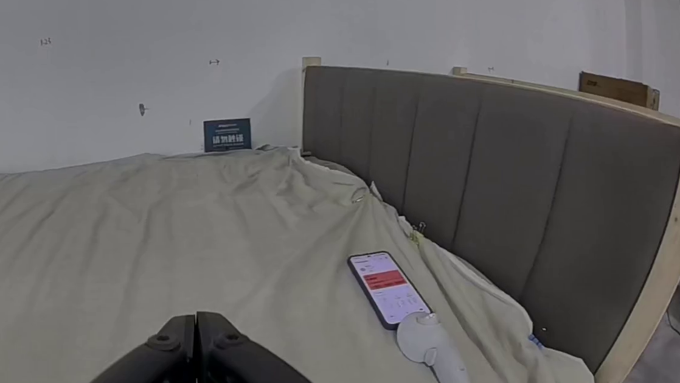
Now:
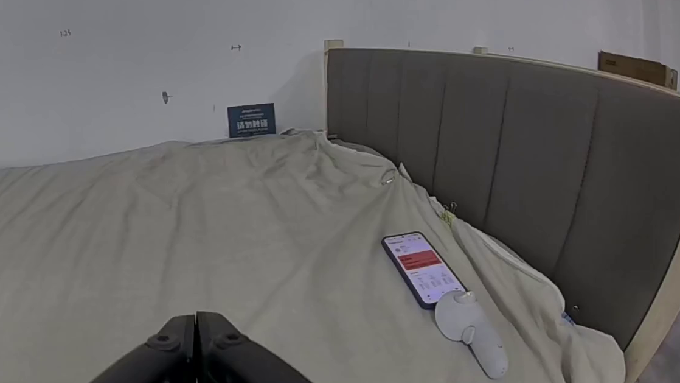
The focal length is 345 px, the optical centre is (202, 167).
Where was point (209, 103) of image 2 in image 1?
[185, 116]
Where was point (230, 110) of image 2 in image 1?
[206, 124]
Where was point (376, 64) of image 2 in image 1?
[350, 83]
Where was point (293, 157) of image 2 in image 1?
[265, 173]
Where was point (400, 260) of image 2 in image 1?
[365, 279]
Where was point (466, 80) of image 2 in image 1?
[438, 101]
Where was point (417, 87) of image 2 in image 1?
[390, 107]
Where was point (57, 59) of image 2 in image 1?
[36, 67]
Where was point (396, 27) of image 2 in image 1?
[375, 46]
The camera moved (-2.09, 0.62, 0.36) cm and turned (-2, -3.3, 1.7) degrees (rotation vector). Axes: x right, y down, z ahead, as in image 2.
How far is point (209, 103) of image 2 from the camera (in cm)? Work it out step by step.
In image 1: (185, 116)
Lens distortion: small
Without the rotation = (185, 116) rotated by (2, 3.3, -1.7) degrees = (203, 104)
Parallax in x = 203 - 209 = -6 px, too small to triangulate
Estimated depth ~ 125.2 cm
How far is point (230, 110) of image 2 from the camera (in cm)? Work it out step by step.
In image 1: (206, 124)
Lens distortion: small
Without the rotation = (206, 124) rotated by (2, 3.3, -1.7) degrees = (225, 111)
Parallax in x = 225 - 230 = -5 px, too small to triangulate
Estimated depth ~ 126.5 cm
